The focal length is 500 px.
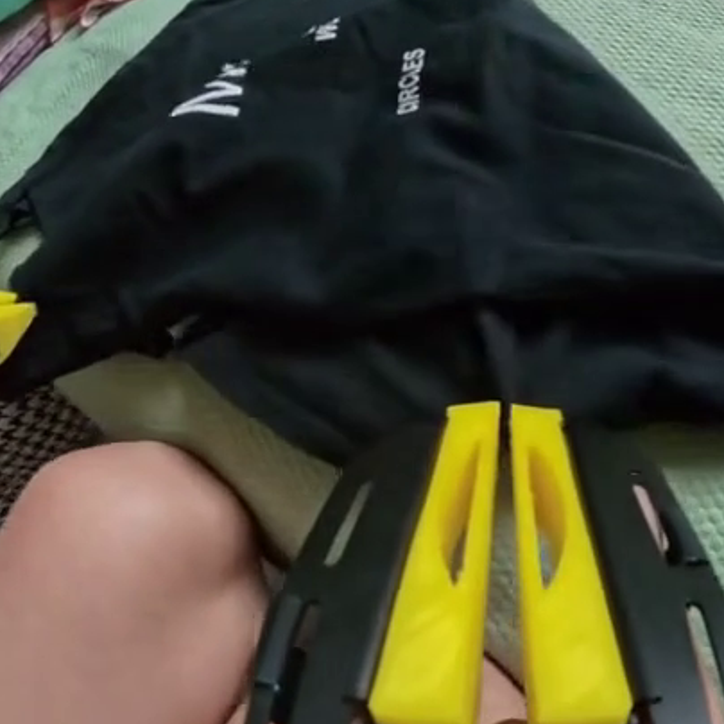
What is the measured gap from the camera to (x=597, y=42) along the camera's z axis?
0.987 ft

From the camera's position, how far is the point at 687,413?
0.19 meters

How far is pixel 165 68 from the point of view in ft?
1.23

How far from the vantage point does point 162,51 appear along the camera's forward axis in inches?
15.09

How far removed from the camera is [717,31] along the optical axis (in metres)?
0.28

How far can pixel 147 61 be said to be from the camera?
38.3 centimetres

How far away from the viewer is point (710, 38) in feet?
0.91

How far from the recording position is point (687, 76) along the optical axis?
10.69 inches
